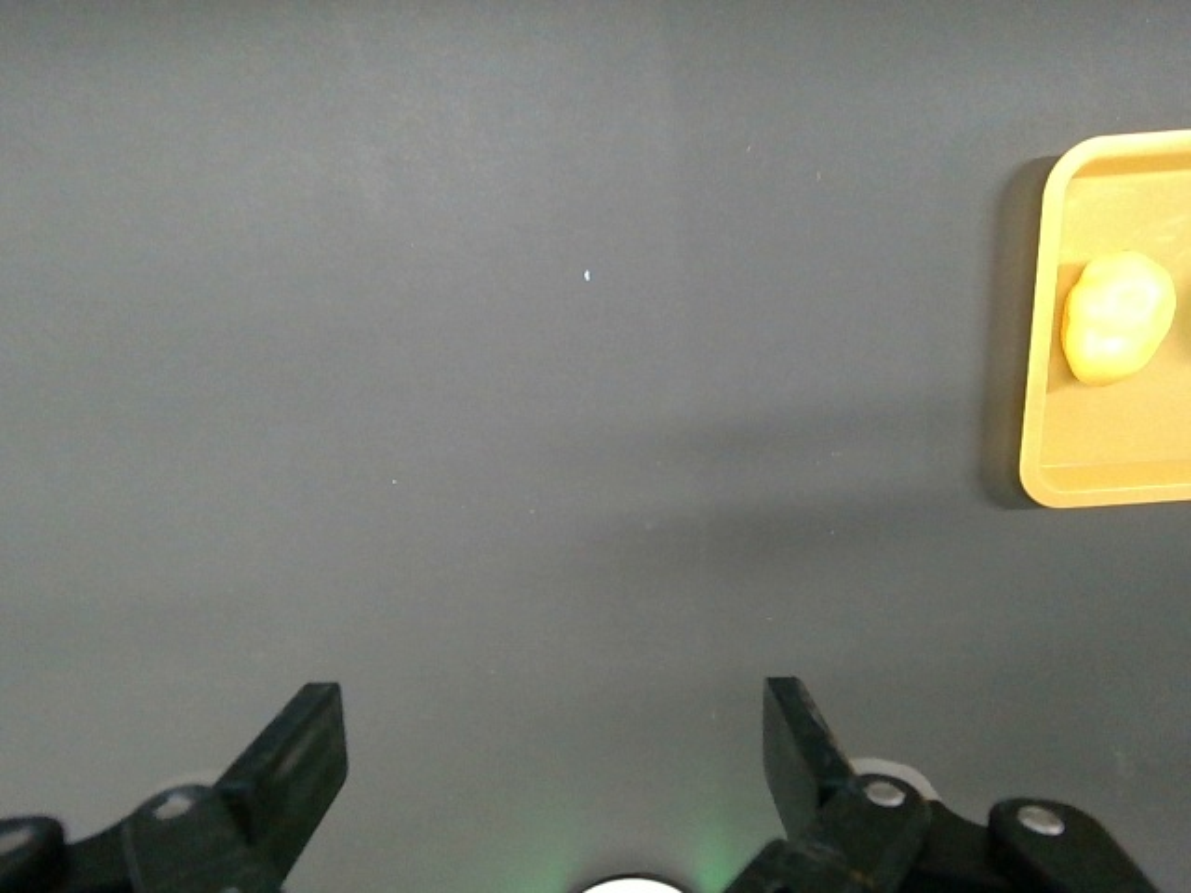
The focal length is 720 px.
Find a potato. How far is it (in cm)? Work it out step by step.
Location: (1117, 317)
Endpoints: (1118, 253), (1118, 380)
Apparent size = 380 - 253 = 127 px
Real size: about 8.5 cm
Distance from the camera = focal length * real size / apparent size = 720 * 8.5 / 127 = 48.2 cm
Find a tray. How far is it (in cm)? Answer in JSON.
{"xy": [1043, 439], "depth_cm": 53.7}
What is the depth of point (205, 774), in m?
0.606
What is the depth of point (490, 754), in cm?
60.4
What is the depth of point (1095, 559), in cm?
56.5
